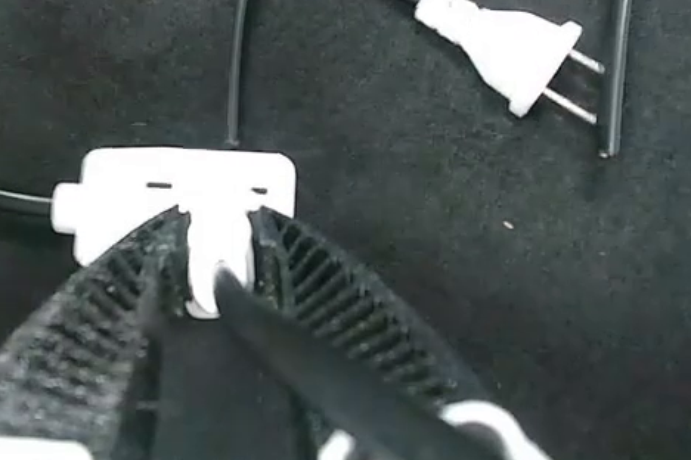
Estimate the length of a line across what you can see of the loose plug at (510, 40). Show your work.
True span ~ 2.1 cm
Opposite edges: (497, 92), (519, 10)
Span in pixels = sqrt((519 - 497)**2 + (92 - 10)**2) = 85 px
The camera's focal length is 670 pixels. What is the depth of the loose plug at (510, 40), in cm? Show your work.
Depth = focal length * true span / span in pixels = 670 * 2.1 / 85 = 16.6 cm
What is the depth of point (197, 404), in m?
0.165
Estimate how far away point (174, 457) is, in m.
0.163
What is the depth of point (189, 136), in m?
0.177
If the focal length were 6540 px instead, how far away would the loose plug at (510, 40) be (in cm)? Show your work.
Depth = focal length * true span / span in pixels = 6540 * 2.1 / 85 = 161.6 cm
